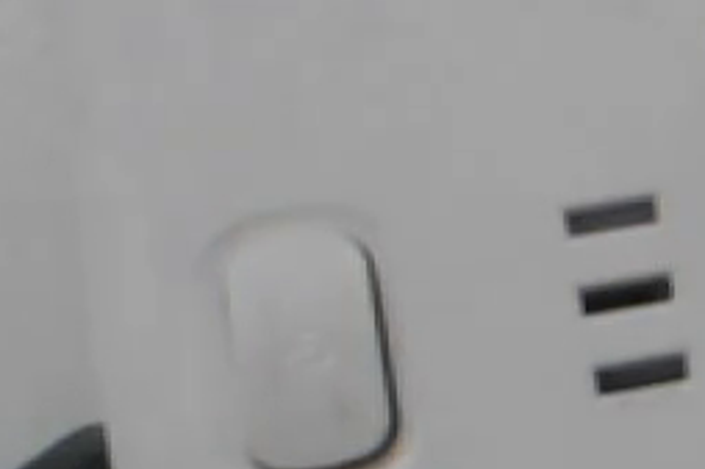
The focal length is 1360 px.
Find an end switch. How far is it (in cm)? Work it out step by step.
Location: (312, 348)
Edges: (233, 358), (384, 339)
Size in pixels = sqrt((384 - 233)^2 + (358 - 339)^2) = 152 px
Physical size: about 1.1 cm
Depth = focal length * physical size / size in pixels = 1360 * 1.1 / 152 = 9.8 cm
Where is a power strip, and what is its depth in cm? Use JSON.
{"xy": [564, 173], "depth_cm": 10.7}
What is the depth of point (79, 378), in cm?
13.3
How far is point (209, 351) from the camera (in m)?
0.101
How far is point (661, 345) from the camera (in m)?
0.105
